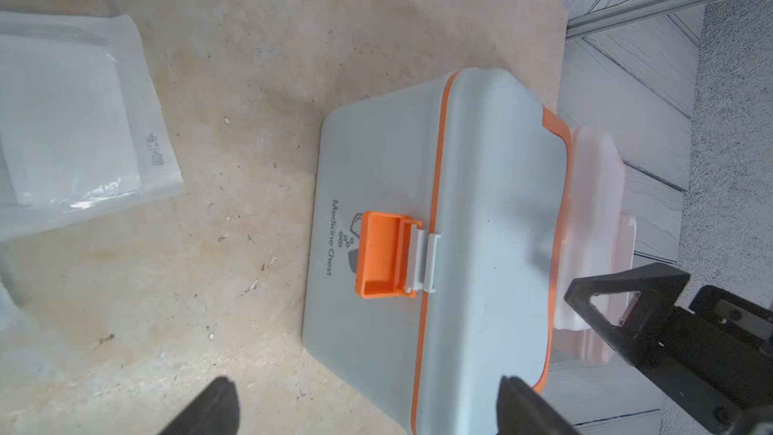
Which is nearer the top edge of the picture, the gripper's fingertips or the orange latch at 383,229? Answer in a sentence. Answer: The orange latch at 383,229 is nearer the top of the picture than the gripper's fingertips.
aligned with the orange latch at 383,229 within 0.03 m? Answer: yes
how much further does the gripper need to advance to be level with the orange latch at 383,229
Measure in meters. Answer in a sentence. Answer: Depth-wise, along the approach, the orange latch at 383,229 lies in front of the fingers by 0.095 m.
